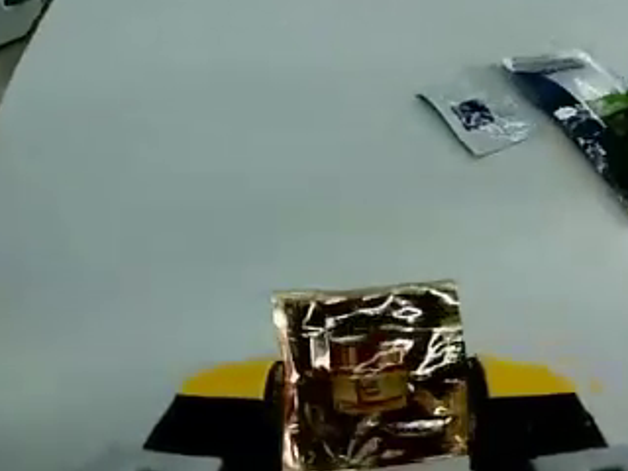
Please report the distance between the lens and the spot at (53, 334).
16.4 cm.
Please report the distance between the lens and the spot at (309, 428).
11.2 cm.
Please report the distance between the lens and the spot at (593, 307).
16.2 cm.
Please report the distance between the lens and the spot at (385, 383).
11.7 cm.
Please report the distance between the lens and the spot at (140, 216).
19.9 cm.
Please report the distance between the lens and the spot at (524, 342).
15.8 cm.
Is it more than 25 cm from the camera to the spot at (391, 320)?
No.
